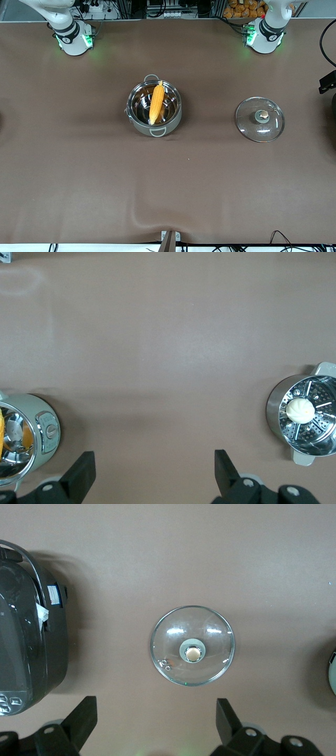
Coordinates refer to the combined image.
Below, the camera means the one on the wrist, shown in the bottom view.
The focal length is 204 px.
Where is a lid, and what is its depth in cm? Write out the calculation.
Pixel: (173, 641)
Edge pixels: (150, 645), (234, 645)
Size in pixels = 234 − 150 = 84 px
Actual size ≈ 24.1 cm
Distance from the camera = focal length × actual size / size in pixels = 204 × 24.1 / 84 = 58.5 cm
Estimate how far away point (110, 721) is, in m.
0.653
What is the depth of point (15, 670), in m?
0.414
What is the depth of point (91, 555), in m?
0.546
